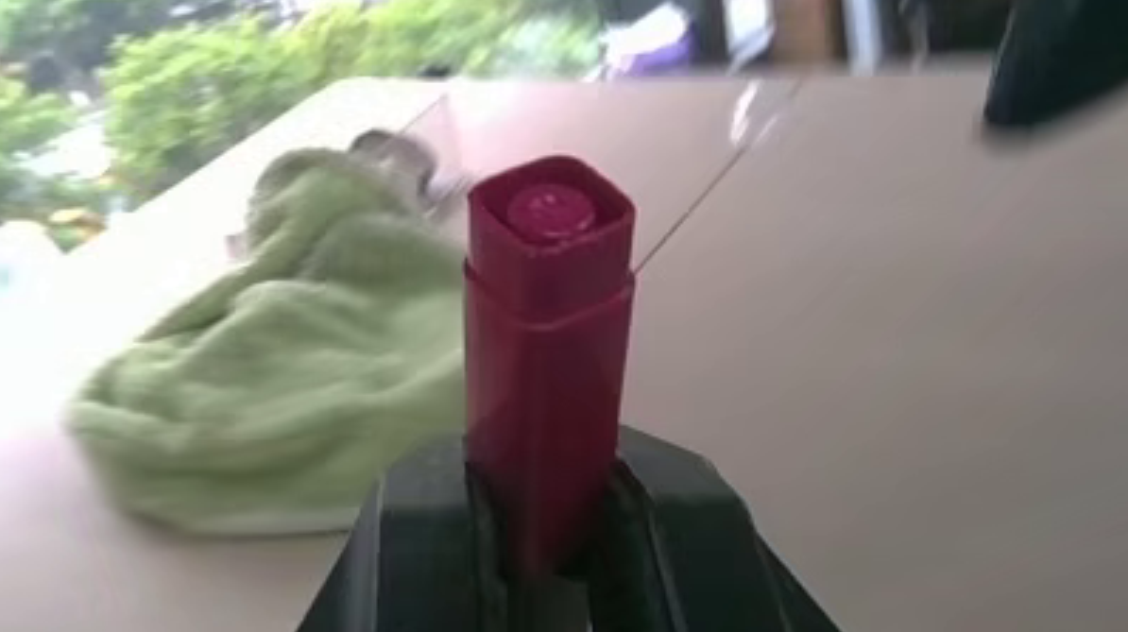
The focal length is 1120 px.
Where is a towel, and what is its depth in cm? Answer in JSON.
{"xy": [290, 352], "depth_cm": 41.7}
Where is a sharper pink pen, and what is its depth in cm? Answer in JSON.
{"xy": [548, 321], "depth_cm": 7.7}
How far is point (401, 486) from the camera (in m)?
0.084
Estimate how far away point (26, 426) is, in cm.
52.8
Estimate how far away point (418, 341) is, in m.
0.436
